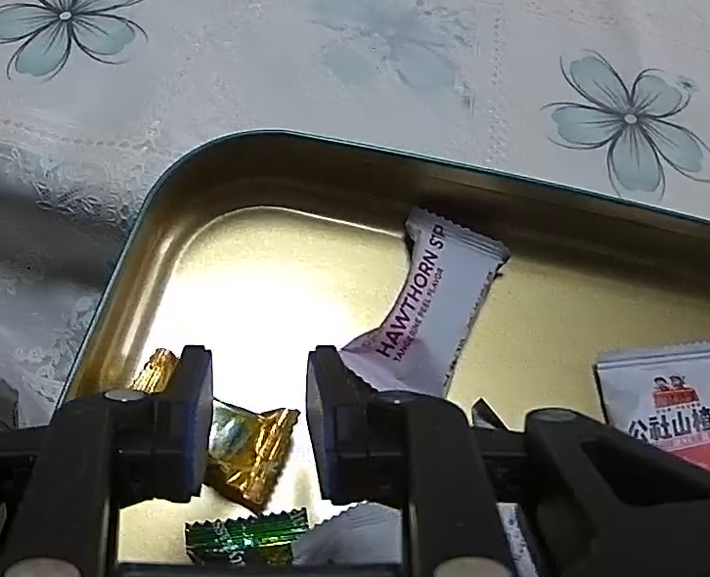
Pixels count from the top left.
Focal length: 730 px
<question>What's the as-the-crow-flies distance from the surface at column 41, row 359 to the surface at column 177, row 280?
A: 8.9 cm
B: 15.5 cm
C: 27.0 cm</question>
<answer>A: 8.9 cm</answer>
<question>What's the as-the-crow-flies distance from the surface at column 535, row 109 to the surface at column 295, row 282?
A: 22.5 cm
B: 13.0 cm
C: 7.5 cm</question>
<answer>B: 13.0 cm</answer>
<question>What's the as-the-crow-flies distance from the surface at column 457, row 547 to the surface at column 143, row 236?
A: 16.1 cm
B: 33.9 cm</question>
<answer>A: 16.1 cm</answer>
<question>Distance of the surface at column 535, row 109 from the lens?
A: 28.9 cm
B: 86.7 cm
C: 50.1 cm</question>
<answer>A: 28.9 cm</answer>
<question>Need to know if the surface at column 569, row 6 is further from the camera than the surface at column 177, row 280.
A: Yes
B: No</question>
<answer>A: Yes</answer>
